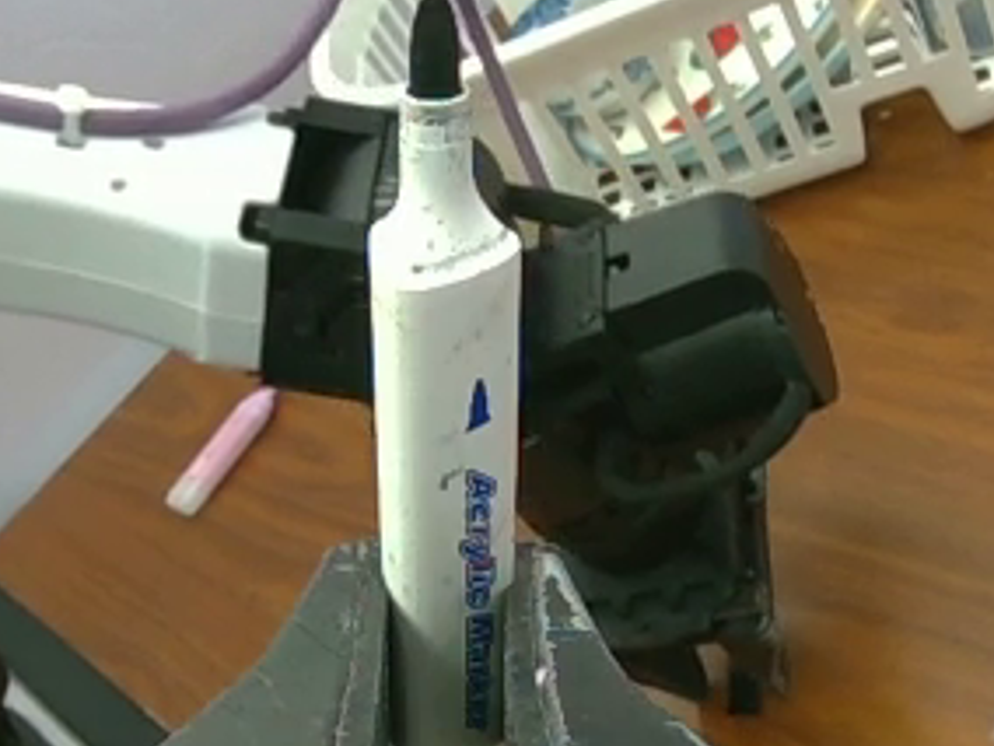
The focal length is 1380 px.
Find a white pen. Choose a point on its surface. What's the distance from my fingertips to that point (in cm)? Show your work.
Where the fingertips would meet: at (448, 580), depth ≈ 14.9 cm
White pen: at (442, 397), depth ≈ 11.8 cm
Ahead = object depth − fingertip depth = 11.8 − 14.9 = -3.1 cm
Right of the fingertips ≈ 0.0 cm
Down from the fingertips ≈ -1.9 cm
Total distance = √(ahead² + right² + down²) = √((-3.1)² + 0.0² + (-1.9)²) = 3.6 cm
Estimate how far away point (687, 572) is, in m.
0.481
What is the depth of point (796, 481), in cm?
62.2
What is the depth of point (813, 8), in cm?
69.4
